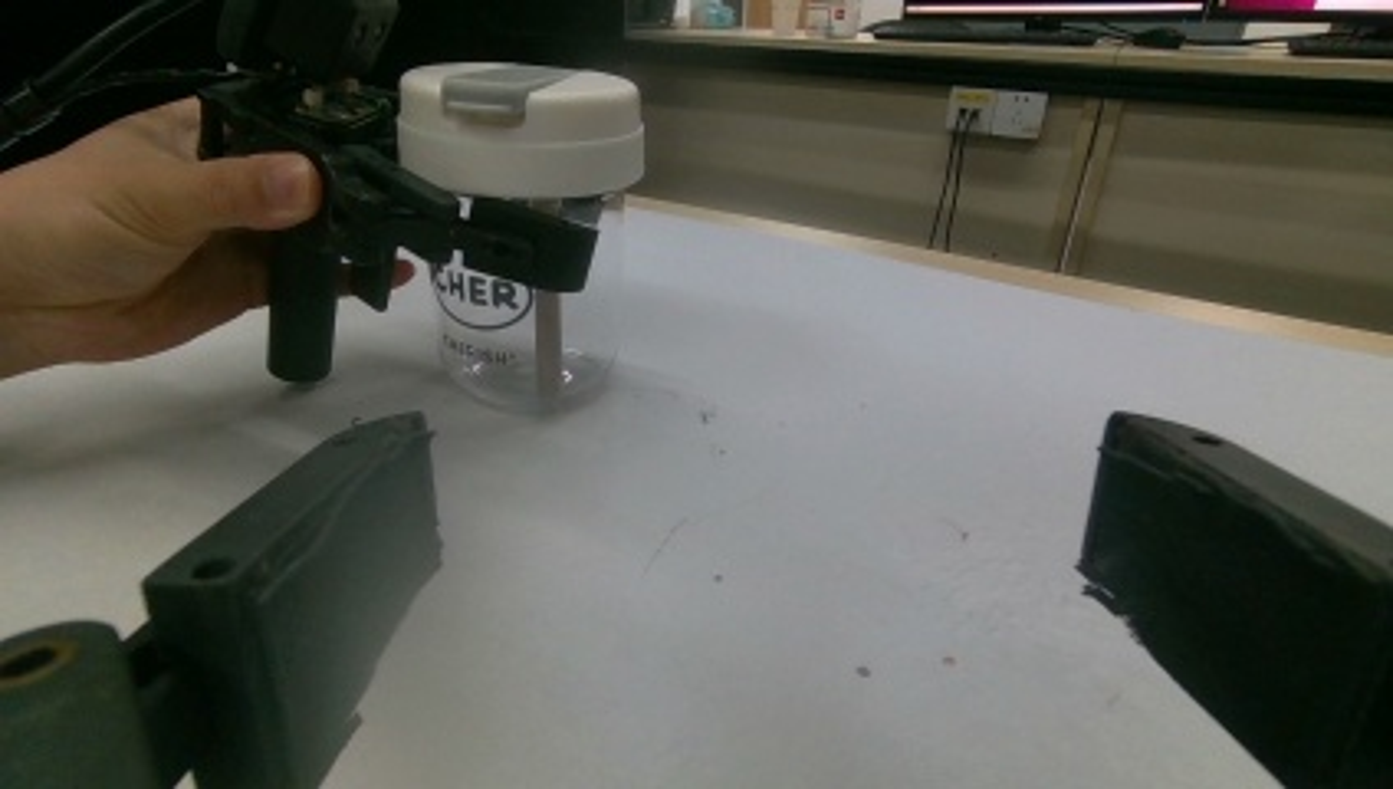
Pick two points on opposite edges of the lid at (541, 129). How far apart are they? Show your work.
True size: about 7.8 cm
Endpoints: (399, 129), (642, 129)
Size in the image = 642 - 399 = 243 px
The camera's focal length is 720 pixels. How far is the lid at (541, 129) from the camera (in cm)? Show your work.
Distance = focal length * true size / size in the image = 720 * 7.8 / 243 = 23.1 cm
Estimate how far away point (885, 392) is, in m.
0.295
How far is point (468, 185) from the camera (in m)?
0.222
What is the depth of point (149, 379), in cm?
29.6
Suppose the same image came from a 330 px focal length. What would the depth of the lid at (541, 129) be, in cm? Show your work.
Distance = focal length * true size / size in the image = 330 * 7.8 / 243 = 10.6 cm
